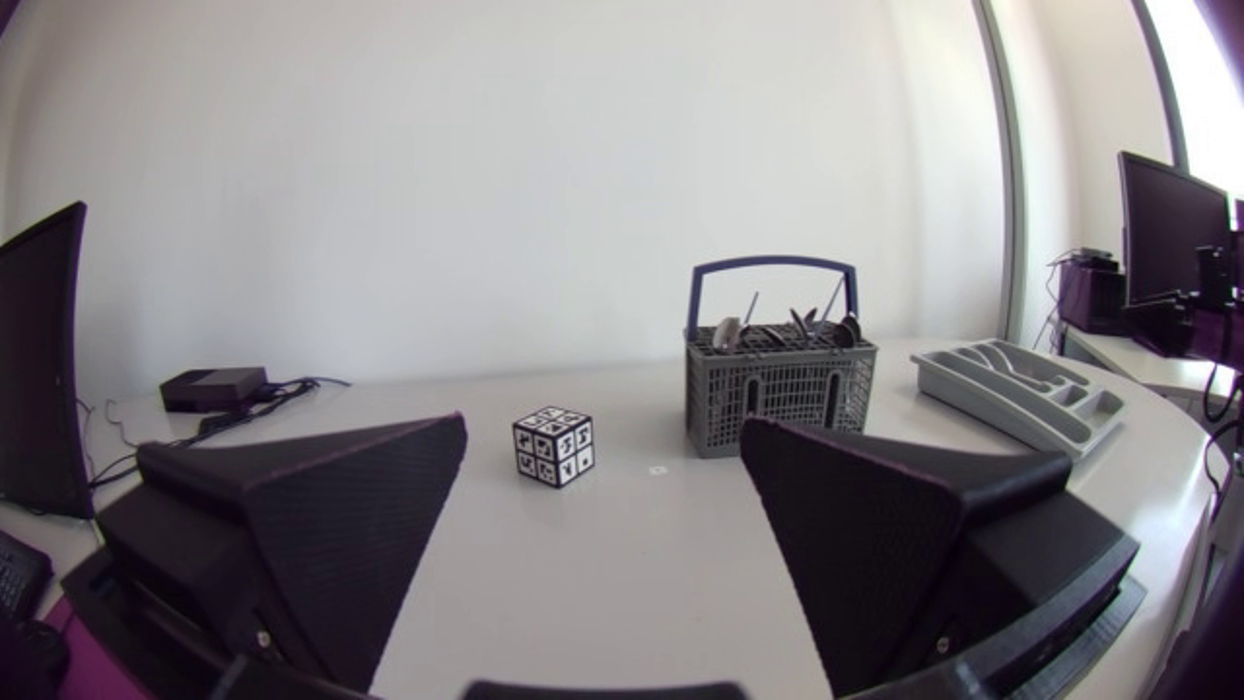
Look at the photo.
How wide does the cube measure in mm? A rough figure will do. Write numbers in words.

eighty-two millimetres

How far does the camera sit from the basket in mm? A rough figure will do. Write numbers in words.

four hundred fifty millimetres

